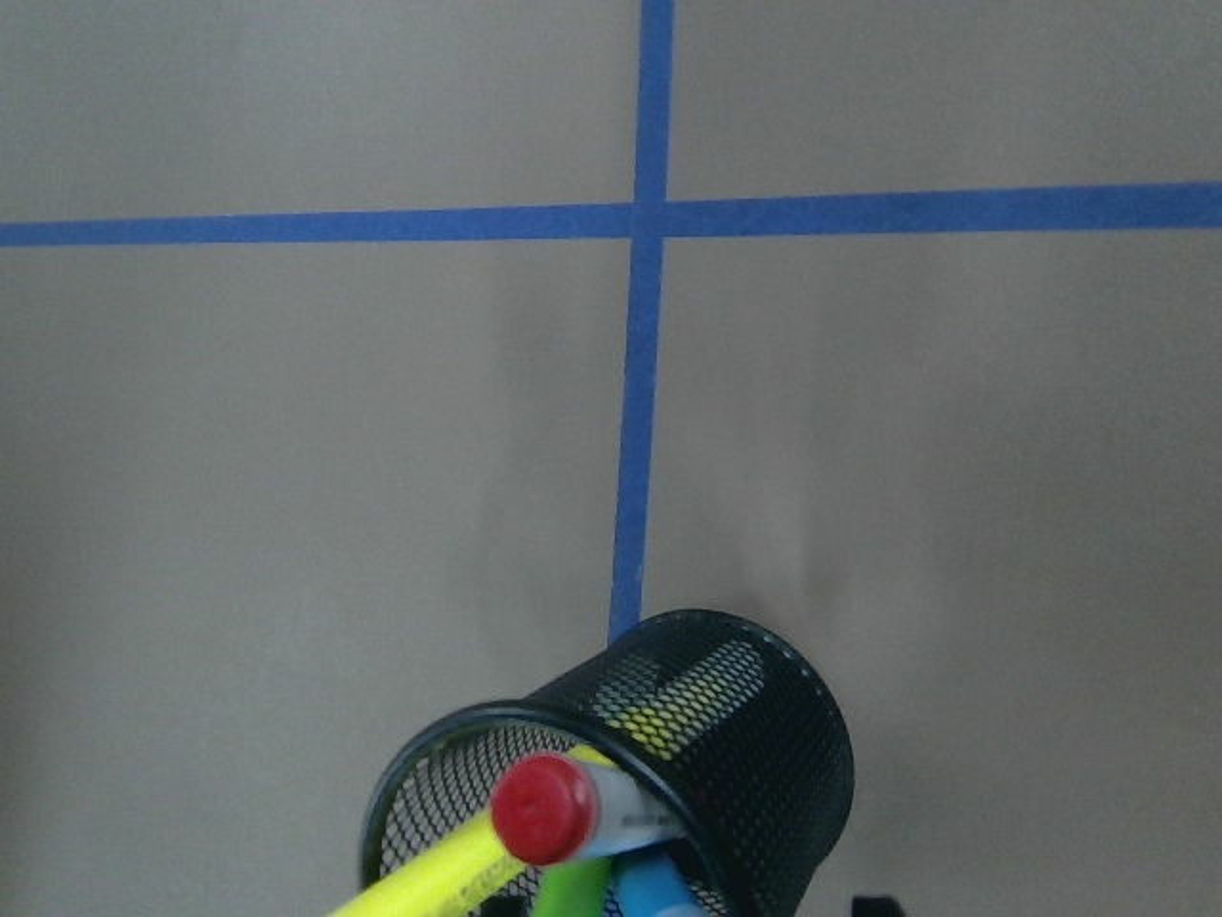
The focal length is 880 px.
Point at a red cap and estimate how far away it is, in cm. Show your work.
Position in the image: (545, 801)
Opposite edges: (507, 846), (582, 771)
Apparent size = √((582 - 507)² + (846 - 771)²) = 106 px
Actual size ≈ 1.6 cm
Distance from the camera = focal length · actual size / apparent size = 880 · 1.6 / 106 = 13.3 cm
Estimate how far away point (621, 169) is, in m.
0.26
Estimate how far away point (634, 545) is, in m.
0.26
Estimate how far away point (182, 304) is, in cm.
34.3
